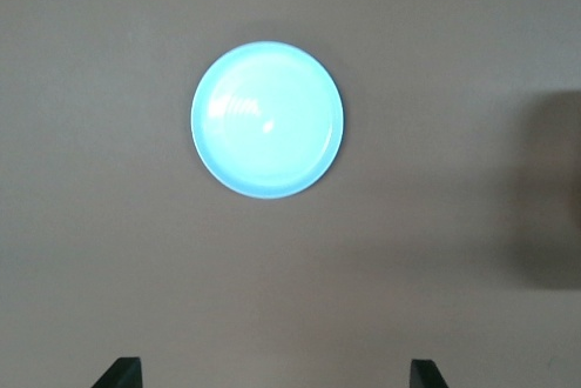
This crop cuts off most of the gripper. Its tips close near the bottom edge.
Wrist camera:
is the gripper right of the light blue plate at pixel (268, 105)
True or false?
true
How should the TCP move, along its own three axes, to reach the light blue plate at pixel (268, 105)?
left: 3.5 cm, up: 15.9 cm, forward: 41.3 cm
